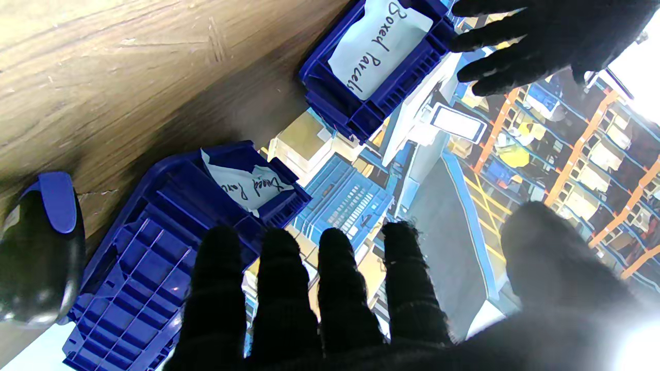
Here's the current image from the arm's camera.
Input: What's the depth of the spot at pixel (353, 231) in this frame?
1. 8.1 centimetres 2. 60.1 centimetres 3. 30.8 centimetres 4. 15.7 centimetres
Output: 2
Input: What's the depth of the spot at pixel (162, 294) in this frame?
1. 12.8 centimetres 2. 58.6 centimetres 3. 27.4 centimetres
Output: 3
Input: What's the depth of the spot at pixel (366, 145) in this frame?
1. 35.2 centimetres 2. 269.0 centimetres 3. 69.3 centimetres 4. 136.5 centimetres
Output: 3
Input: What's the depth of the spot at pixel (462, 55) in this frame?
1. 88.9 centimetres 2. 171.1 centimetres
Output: 1
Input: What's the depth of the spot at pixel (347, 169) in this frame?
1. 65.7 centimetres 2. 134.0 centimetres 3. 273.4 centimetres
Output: 1
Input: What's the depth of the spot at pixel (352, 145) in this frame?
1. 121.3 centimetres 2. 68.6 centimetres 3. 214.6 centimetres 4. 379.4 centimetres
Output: 2
